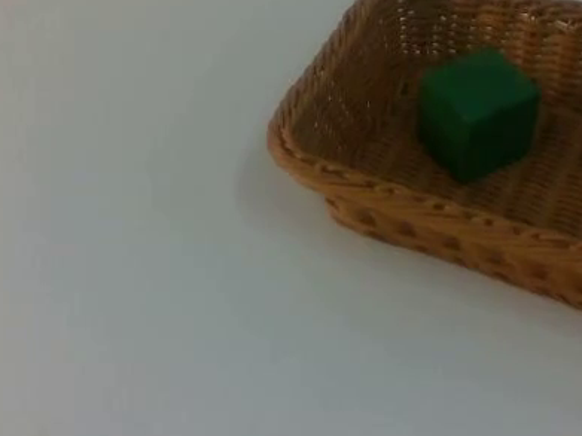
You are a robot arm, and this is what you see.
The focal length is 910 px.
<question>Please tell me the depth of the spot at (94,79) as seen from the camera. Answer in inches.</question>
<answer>The spot at (94,79) appears at a camera distance of 24.4 inches.</answer>
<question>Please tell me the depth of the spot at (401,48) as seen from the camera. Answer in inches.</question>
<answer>The spot at (401,48) appears at a camera distance of 23.2 inches.</answer>
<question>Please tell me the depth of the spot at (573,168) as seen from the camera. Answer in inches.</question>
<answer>The spot at (573,168) appears at a camera distance of 21.1 inches.</answer>
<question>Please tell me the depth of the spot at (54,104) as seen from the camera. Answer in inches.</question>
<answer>The spot at (54,104) appears at a camera distance of 23.8 inches.</answer>
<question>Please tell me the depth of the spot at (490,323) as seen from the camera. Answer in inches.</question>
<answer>The spot at (490,323) appears at a camera distance of 18.7 inches.</answer>
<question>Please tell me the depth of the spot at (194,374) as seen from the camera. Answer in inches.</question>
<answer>The spot at (194,374) appears at a camera distance of 18.1 inches.</answer>
